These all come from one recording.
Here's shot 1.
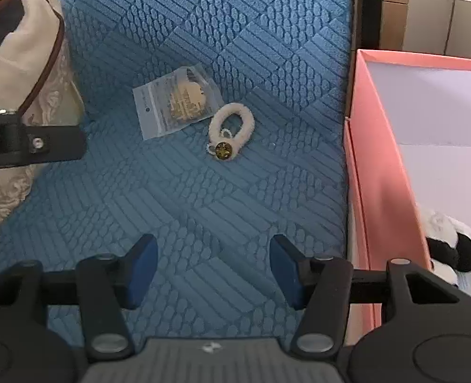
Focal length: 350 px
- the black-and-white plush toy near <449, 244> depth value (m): 0.233
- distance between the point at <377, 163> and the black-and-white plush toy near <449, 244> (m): 0.089
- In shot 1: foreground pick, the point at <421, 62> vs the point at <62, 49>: point at <421, 62>
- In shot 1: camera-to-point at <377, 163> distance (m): 0.249
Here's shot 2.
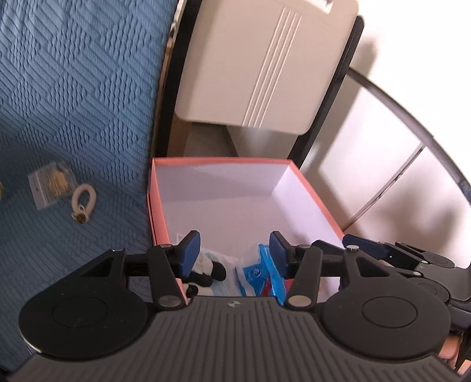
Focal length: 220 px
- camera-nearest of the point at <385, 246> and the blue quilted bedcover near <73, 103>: point at <385, 246>
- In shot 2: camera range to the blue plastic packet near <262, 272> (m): 0.338
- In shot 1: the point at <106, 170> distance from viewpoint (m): 0.388
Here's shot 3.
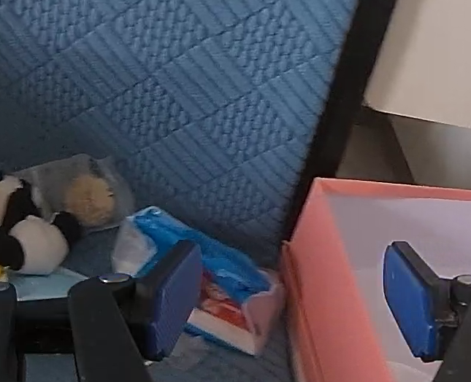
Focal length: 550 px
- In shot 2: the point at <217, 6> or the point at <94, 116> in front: point at <217, 6>
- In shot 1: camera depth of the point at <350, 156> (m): 0.342
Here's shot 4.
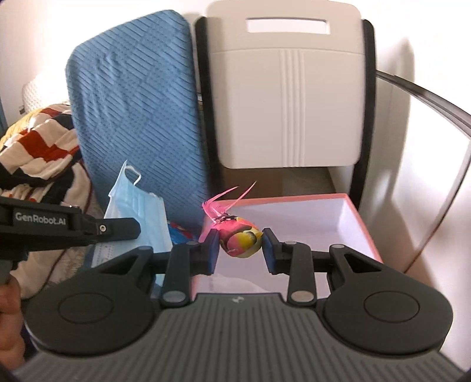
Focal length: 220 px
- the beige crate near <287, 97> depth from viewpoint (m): 0.366
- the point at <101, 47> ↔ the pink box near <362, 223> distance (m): 0.647
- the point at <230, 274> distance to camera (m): 0.423
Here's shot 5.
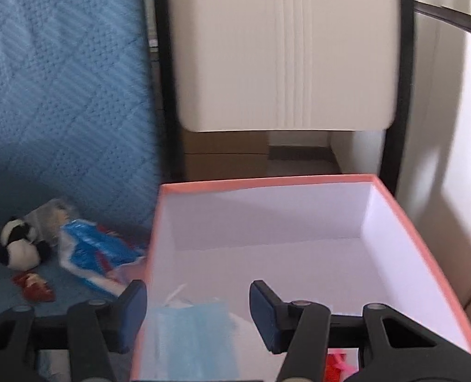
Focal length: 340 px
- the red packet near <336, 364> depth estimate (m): 0.311
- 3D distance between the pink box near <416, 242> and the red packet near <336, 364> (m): 0.162
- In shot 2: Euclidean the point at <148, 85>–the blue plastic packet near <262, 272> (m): 0.335
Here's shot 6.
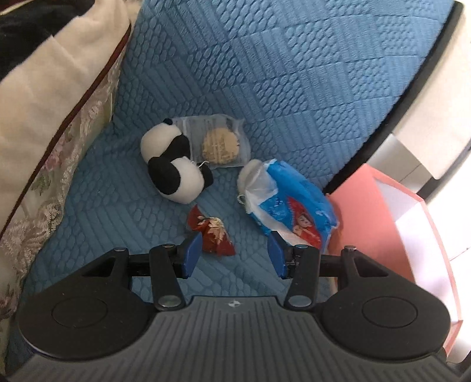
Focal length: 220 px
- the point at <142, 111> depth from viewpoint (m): 0.260
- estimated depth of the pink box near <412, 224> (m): 0.414
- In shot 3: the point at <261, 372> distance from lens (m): 0.449
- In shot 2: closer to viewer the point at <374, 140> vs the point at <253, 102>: point at <253, 102>
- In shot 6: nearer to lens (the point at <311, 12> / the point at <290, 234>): point at <311, 12>
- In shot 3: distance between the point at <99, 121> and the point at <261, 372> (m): 0.262
